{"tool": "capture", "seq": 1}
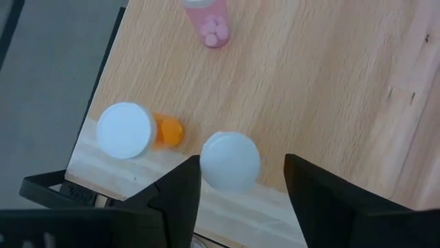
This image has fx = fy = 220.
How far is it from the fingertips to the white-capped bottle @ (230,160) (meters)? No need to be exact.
~0.02 meters
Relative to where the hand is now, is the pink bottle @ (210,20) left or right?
left
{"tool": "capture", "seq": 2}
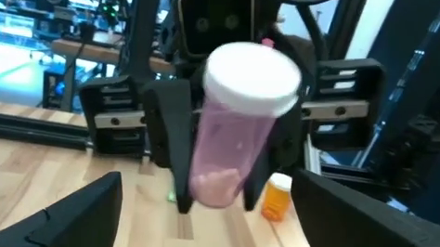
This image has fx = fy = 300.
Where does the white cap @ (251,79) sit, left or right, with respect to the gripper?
right
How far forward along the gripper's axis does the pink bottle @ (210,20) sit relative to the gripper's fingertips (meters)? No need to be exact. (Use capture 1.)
~0.05 meters
